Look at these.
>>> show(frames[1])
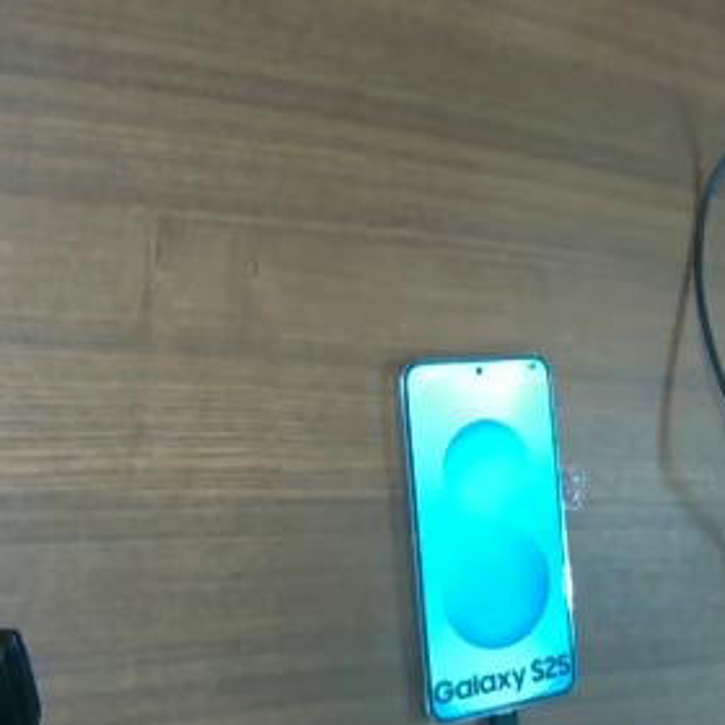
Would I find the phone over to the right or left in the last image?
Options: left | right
right
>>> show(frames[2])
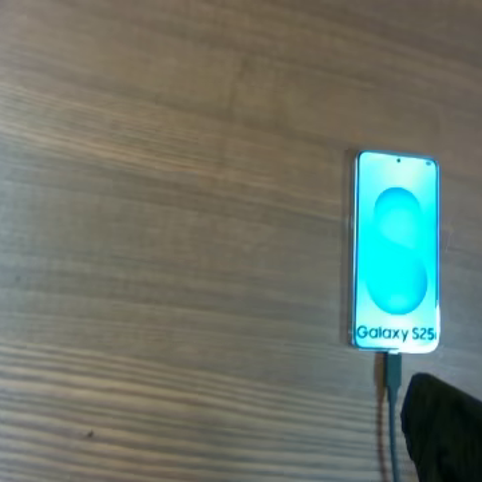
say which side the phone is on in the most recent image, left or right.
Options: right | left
right
